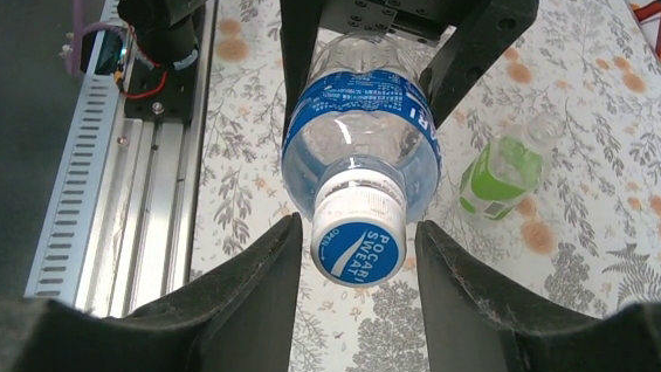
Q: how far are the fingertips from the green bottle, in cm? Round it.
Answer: 32 cm
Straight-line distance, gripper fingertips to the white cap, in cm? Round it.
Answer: 1 cm
